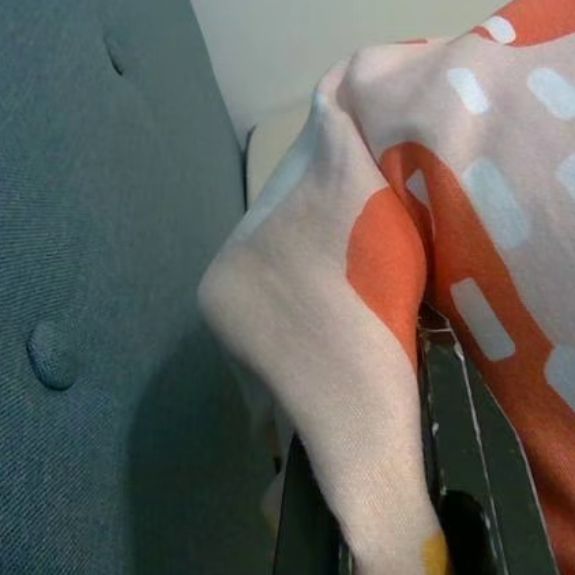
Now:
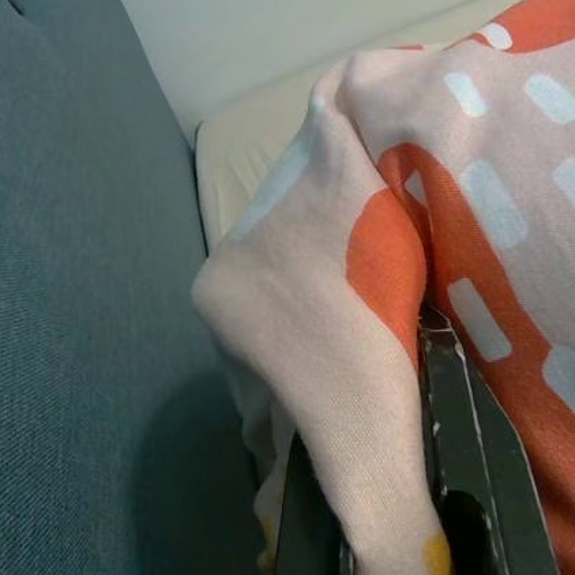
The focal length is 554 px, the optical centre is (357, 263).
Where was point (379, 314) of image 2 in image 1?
moved
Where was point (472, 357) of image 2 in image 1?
on the gripper
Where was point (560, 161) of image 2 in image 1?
moved
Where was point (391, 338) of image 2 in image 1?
moved
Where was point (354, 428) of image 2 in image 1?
moved
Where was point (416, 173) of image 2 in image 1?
moved
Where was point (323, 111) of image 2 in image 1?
moved
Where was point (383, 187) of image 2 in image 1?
moved
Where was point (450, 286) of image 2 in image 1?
moved
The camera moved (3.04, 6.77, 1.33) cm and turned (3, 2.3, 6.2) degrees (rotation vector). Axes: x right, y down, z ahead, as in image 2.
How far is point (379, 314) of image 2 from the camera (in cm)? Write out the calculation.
Match in image 1: it moved, so can't triangulate
Depth by eye ≈ 8.0 cm
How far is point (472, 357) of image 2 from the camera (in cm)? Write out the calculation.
Match in image 1: it moves with the camera, so can't triangulate
Depth by eye ≈ 9.4 cm
